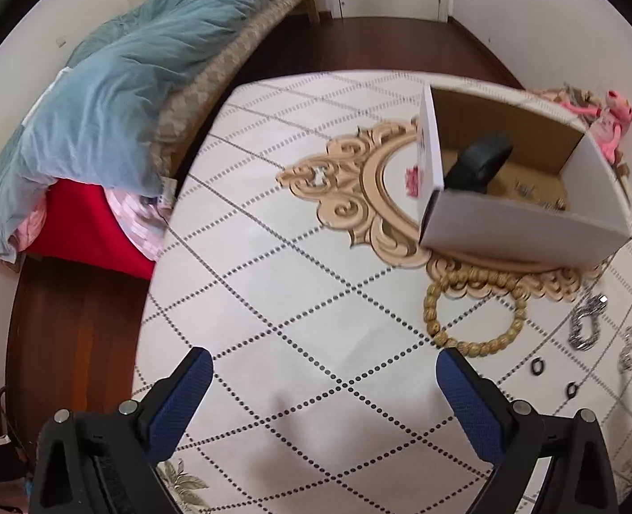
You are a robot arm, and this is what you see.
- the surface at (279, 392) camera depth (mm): 172
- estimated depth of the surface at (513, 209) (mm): 130
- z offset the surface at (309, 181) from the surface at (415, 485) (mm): 118
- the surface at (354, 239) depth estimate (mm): 214
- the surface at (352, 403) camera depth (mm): 162
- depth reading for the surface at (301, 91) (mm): 320
